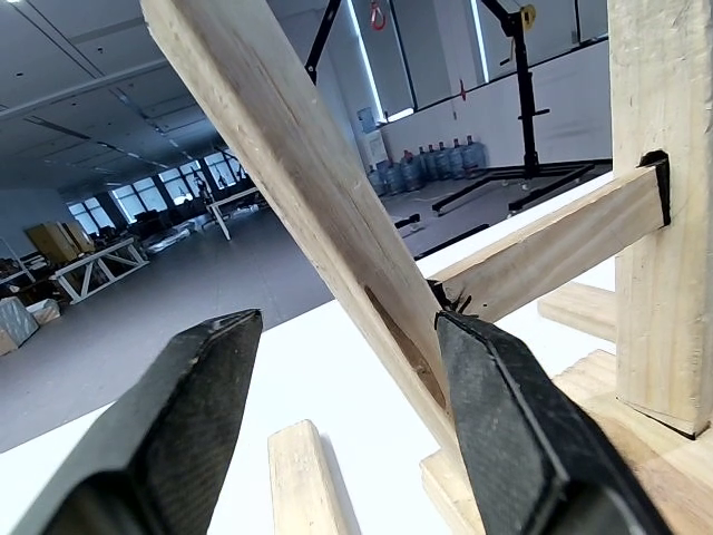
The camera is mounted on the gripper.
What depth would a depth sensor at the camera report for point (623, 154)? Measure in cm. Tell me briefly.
The range from the camera to point (623, 154) is 14.1 centimetres.
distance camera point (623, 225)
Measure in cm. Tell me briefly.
The camera sees point (623, 225) at a depth of 13.2 centimetres.
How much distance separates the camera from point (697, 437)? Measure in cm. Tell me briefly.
The camera sees point (697, 437) at a depth of 15.4 centimetres.
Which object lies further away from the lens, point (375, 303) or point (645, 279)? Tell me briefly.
Between point (375, 303) and point (645, 279), the one lying at greater depth is point (645, 279).
